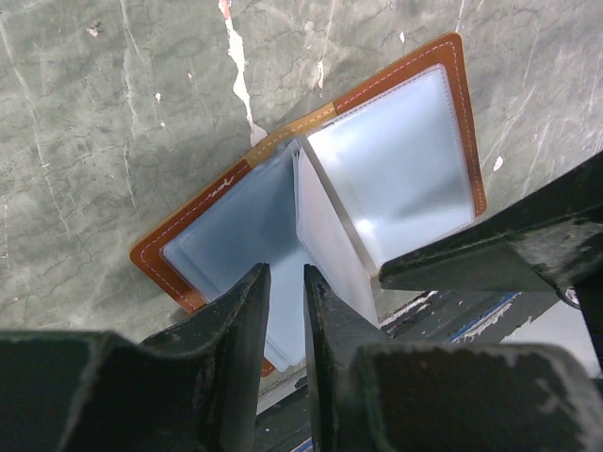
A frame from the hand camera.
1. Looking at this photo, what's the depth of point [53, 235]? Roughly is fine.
About 5 inches.
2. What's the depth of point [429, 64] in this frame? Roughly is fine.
About 6 inches.
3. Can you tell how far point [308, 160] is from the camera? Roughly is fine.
About 6 inches.
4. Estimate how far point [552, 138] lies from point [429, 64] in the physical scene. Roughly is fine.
About 8 inches.
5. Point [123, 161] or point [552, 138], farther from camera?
Point [552, 138].
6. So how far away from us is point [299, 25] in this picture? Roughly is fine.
About 6 inches.
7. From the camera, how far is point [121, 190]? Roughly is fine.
About 5 inches.
